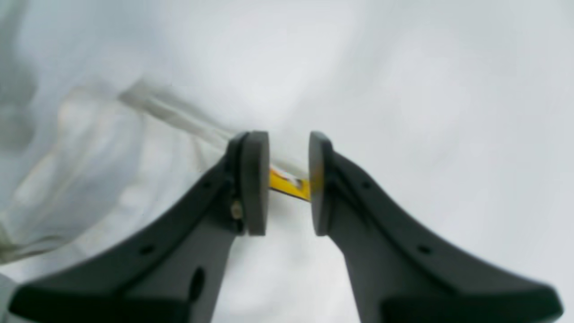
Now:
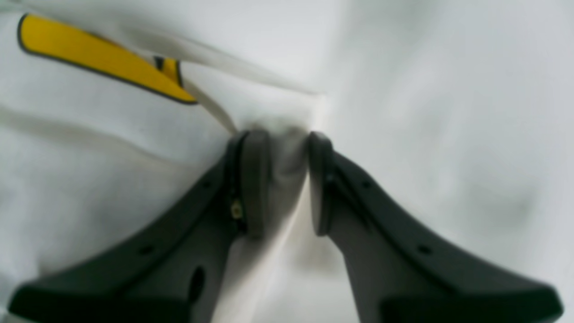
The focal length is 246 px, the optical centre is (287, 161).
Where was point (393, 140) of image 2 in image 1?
hidden
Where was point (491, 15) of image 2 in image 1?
[473, 184]
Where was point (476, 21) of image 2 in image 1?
[465, 186]
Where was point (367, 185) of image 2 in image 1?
on the gripper
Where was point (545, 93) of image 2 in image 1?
[498, 235]
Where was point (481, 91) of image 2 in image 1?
[464, 227]
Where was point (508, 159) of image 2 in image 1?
hidden
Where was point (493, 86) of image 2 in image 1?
[471, 225]
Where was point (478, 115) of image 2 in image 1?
[460, 240]
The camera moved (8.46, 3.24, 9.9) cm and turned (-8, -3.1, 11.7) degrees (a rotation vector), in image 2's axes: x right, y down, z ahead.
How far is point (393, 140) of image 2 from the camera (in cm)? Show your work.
Match in image 1: hidden, so can't triangulate
Depth ≈ 13.8 cm
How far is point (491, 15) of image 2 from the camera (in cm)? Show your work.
Match in image 1: (473, 184)
Lens distortion: small
With the camera's turn undone = (473, 184) rotated by (8, 3.1, -11.7) degrees = (494, 108)
Disparity in y = 108 - 15 = 93 px
Pixels from centre = 108 - 161 = -53 px
Depth = (focal length * move down - pixels from centre * move ahead) / disparity = (246 * 3.24 - (-53) * 9.9) / 93 = (797.04 - (-524.7)) / 93 = 1321.74 / 93 = 14.2 cm
